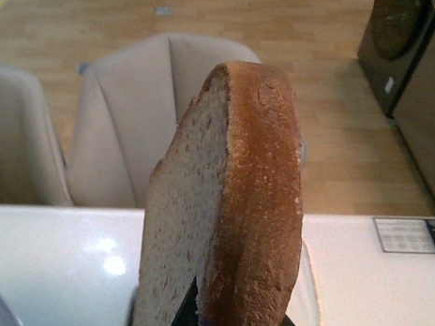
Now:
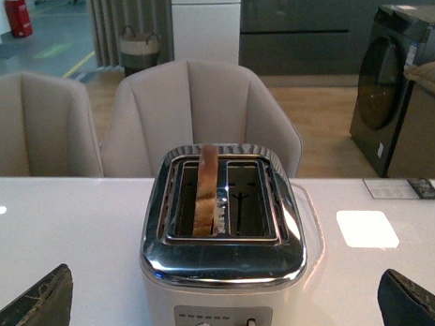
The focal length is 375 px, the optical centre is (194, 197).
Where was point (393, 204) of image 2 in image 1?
[405, 262]
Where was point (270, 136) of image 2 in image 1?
hidden
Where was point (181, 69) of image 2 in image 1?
[161, 50]
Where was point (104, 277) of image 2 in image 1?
out of view
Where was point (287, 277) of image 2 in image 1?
out of view
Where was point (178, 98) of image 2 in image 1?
[159, 92]
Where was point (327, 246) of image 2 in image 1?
out of view
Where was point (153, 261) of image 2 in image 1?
out of view
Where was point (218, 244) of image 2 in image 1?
out of view
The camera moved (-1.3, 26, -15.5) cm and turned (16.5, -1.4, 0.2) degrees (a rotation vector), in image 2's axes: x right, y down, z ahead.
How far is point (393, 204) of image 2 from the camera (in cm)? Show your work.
Same point in image 1: (405, 262)
Lens distortion: small
Corrected for the turn = (405, 262) rotated by (-16.5, 1.4, -0.2) degrees = (440, 384)
Disparity in y = 384 - 204 = 180 px
Pixels from centre = 384 - 197 = 187 px
Depth = (focal length * move down - pixels from centre * move ahead) / disparity = (375 * 26 - 187 * (-15.5)) / 180 = (9750 - (-2898.5)) / 180 = 12648.5 / 180 = 70.3 cm
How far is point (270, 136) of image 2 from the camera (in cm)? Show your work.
Same point in image 1: hidden, so can't triangulate
Depth ~ 93.8 cm
